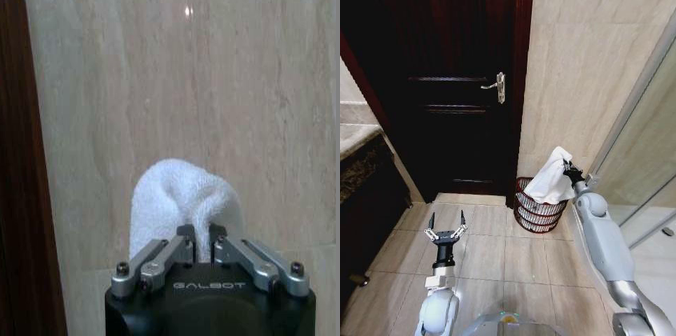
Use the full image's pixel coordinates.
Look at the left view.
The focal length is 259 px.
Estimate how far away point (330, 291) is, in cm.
36.3
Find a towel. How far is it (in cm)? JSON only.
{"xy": [182, 203], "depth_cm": 20.8}
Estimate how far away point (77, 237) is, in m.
0.403
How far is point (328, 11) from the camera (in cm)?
34.4
